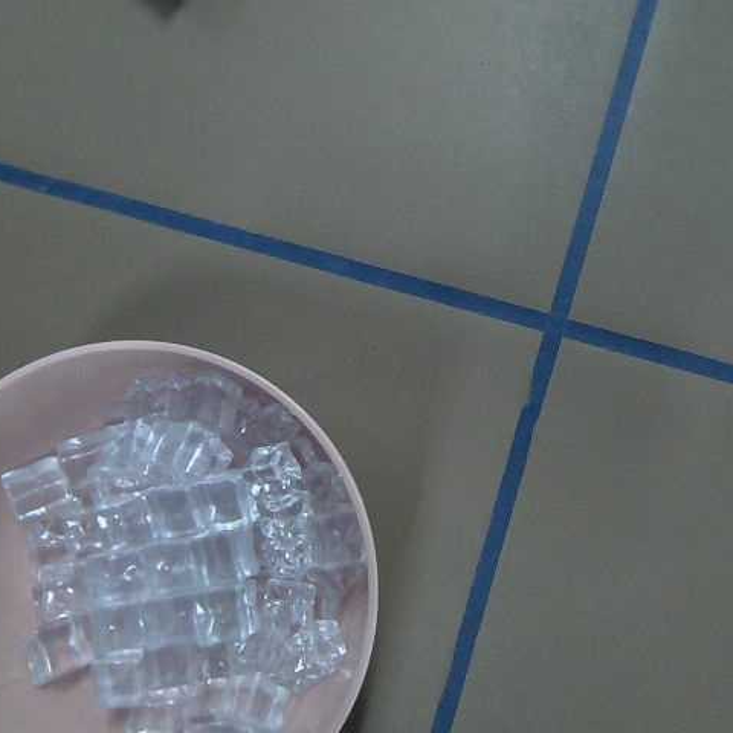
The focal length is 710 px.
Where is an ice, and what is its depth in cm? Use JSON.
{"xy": [57, 649], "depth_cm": 33.2}
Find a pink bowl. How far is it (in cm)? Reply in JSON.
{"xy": [49, 400], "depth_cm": 31.1}
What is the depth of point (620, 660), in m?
0.369
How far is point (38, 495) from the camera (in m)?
0.330
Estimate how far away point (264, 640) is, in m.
0.321
